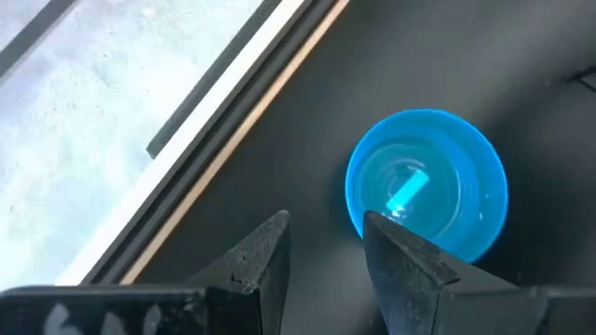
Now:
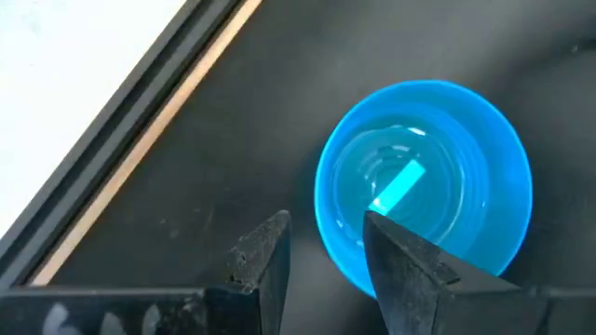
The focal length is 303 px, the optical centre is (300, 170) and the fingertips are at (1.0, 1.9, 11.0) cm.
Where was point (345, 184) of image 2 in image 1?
[367, 190]
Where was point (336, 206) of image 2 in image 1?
[362, 207]
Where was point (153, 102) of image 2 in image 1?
[227, 132]
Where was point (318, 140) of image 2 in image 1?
[345, 156]
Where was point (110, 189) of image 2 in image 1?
[190, 199]
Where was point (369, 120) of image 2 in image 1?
[383, 139]
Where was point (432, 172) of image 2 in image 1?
[435, 179]
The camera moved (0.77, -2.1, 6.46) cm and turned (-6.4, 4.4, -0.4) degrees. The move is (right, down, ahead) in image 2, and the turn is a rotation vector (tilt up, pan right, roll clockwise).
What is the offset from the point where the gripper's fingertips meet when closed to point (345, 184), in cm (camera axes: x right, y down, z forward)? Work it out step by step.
Match in image 1: (367, 190)
Lens distortion: small
Without the rotation = (367, 190) rotated by (6.4, -4.4, 0.4) degrees = (343, 156)
Parallax in y = 156 - 184 = -28 px
Pixels from centre = 156 - 170 = -14 px
Depth = (focal length · move down - pixels from centre · move ahead) / parallax = (303 · (-2.1) - (-14) · 6.46) / (-28) = (-636.3 - (-90.44)) / (-28) = -545.86 / (-28) = 19.5 cm
Right of the camera = (x - centre x) · depth / focal length = (345 - 300) · 19.5 / 303 = 2.9 cm
Down from the camera = (y - centre y) · depth / focal length = (184 - 170) · 19.5 / 303 = 0.9 cm
Offset = (right, down, depth) - fingertips = (2.9, 0.9, 19.5) - (1.0, 1.9, 11.0) = (1.9, -1.0, 8.5) cm
Between the fingers? no
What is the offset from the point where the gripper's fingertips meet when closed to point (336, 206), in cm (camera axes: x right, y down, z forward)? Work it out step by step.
Match in image 1: (362, 207)
Lens distortion: small
Without the rotation = (362, 207) rotated by (6.4, -4.4, 0.4) degrees = (338, 173)
Parallax in y = 173 - 206 = -33 px
Pixels from centre = 173 - 170 = 3 px
Depth = (focal length · move down - pixels from centre · move ahead) / parallax = (303 · (-2.1) - 3 · 6.46) / (-33) = (-636.3 - 19.38) / (-33) = -655.68 / (-33) = 19.9 cm
Right of the camera = (x - centre x) · depth / focal length = (336 - 300) · 19.9 / 303 = 2.4 cm
Down from the camera = (y - centre y) · depth / focal length = (206 - 170) · 19.9 / 303 = 2.4 cm
Offset = (right, down, depth) - fingertips = (2.4, 2.4, 19.9) - (1.0, 1.9, 11.0) = (1.4, 0.5, 8.9) cm
Between the fingers? no
